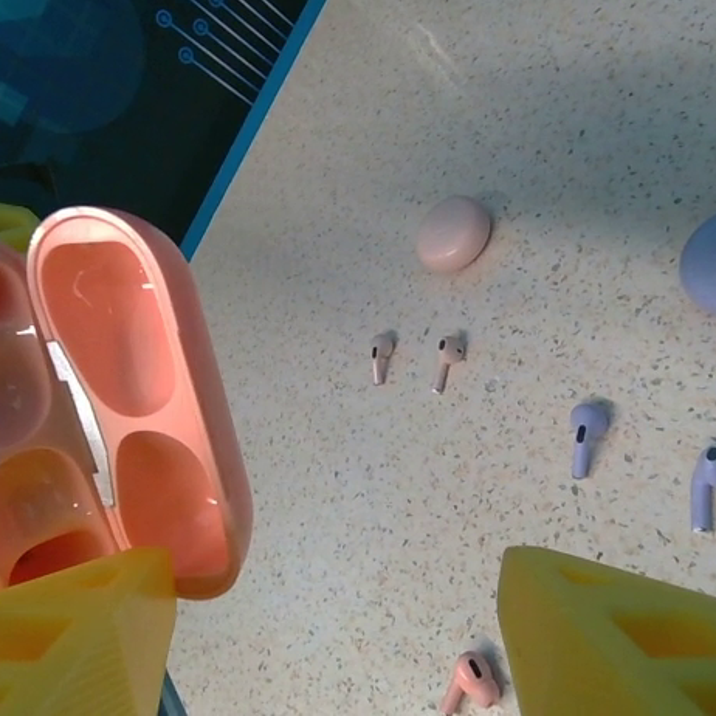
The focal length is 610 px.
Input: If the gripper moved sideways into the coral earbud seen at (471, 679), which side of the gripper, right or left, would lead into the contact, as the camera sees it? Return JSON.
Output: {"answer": "right"}
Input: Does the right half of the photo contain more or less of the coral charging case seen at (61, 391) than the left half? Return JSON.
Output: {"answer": "less"}
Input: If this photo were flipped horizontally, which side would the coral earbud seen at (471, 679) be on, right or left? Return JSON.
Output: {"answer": "left"}
